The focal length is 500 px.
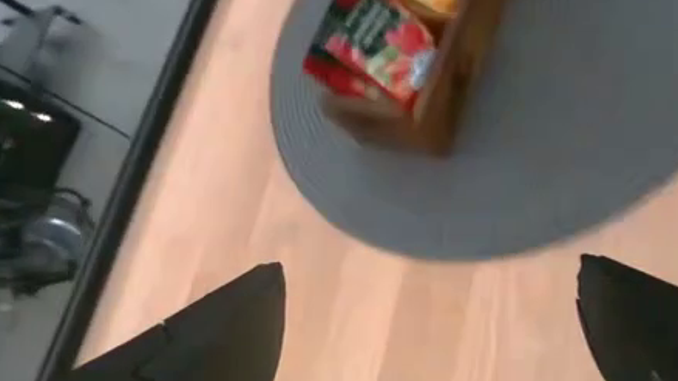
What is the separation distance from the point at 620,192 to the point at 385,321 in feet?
0.534

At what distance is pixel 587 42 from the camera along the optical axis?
0.311m

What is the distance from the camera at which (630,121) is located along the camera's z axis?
0.279 meters

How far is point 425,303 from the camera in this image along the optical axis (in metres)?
0.312

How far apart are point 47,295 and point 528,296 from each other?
7.139 feet

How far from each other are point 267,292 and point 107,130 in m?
2.356

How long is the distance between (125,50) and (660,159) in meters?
2.504

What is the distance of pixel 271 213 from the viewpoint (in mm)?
408

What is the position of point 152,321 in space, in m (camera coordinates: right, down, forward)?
(-0.157, 0.111, 0.438)

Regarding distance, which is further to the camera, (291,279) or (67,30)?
(67,30)

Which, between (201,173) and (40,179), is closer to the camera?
(201,173)

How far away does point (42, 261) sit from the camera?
70.28 inches

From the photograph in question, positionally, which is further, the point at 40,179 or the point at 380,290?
the point at 40,179

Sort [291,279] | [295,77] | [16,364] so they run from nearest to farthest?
[291,279], [295,77], [16,364]

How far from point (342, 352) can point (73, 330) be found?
0.278m

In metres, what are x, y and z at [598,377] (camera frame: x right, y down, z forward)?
(0.134, 0.097, 0.248)

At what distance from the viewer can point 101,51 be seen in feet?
8.218

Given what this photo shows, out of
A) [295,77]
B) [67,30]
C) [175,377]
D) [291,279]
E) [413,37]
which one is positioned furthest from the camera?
[67,30]

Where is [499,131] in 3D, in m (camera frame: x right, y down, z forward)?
(0.106, -0.039, 0.323)

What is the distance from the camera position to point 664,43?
0.929ft

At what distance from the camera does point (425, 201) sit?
0.335 meters

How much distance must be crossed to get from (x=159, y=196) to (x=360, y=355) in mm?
267

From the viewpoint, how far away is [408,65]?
0.311 meters
